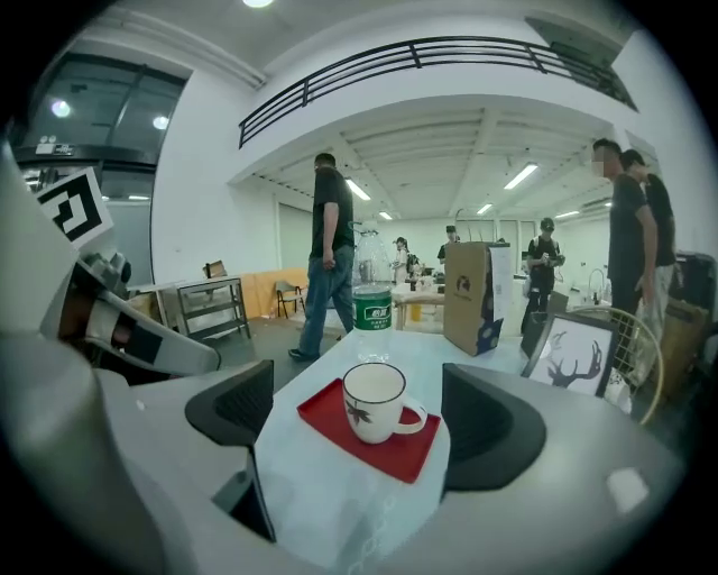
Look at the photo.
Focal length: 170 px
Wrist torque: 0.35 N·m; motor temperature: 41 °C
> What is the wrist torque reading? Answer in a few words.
0.35 N·m
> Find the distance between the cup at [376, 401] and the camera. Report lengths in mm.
Around 156 mm.
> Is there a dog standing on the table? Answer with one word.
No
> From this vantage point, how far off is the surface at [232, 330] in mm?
Around 2158 mm.
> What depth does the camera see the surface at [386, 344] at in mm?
Around 362 mm.
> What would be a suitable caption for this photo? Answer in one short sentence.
A white mug sits on a red tray between two black gripper fingers in a busy room.
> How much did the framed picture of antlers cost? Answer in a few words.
Can't tell from the photo.
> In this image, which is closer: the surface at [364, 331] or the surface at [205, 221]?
The surface at [364, 331].
